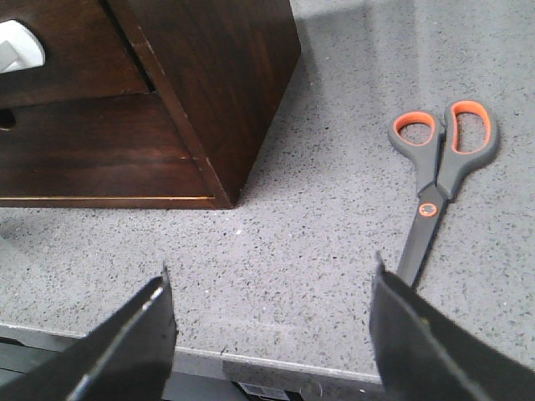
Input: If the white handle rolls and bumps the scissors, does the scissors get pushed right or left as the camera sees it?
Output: Right.
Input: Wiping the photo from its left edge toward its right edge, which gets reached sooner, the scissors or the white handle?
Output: The white handle.
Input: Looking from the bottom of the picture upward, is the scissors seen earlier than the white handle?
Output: Yes.
